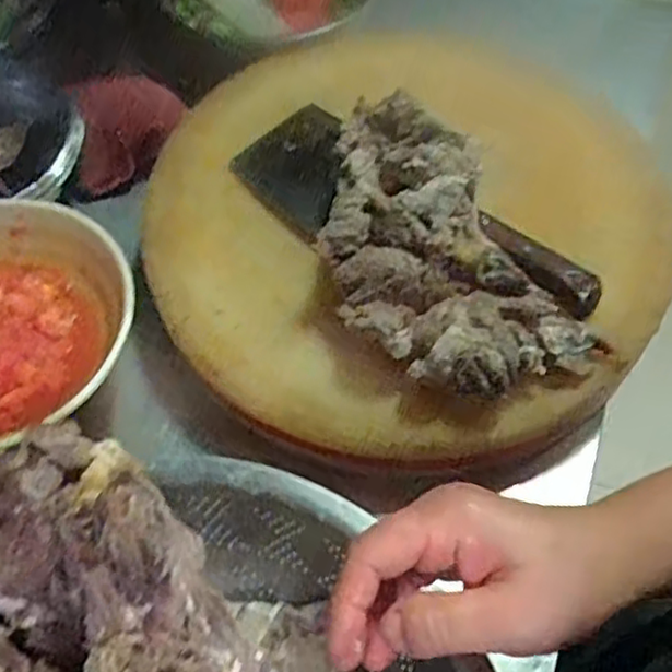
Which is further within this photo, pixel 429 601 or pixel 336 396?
pixel 336 396

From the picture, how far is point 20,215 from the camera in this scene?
60.1 centimetres

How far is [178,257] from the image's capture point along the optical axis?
1.908ft

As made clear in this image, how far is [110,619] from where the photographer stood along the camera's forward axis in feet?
1.146

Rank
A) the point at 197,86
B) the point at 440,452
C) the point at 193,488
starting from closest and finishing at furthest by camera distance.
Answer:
the point at 193,488 < the point at 440,452 < the point at 197,86

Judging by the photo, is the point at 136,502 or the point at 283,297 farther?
the point at 283,297

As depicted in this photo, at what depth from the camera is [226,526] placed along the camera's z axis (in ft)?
1.580

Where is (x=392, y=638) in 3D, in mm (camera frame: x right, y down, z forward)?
(23, 123, 312)

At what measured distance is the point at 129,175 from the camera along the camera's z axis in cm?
69.3

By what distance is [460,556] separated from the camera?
1.023ft

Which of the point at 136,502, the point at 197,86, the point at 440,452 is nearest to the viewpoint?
the point at 136,502

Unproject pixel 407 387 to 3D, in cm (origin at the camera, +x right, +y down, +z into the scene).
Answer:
(4.8, 3.5, 51.9)

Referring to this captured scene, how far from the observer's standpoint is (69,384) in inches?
22.35

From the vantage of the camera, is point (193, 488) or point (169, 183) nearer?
point (193, 488)

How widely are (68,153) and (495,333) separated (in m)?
0.406

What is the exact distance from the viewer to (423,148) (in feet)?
1.736

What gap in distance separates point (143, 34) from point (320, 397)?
443mm

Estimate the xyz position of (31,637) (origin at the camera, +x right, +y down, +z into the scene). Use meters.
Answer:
(-0.153, 0.151, 0.384)

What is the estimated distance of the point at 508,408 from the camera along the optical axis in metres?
0.505

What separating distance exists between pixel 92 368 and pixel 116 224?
0.183 meters

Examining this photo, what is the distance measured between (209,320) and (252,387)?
2.36 inches

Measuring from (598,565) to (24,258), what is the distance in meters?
0.482
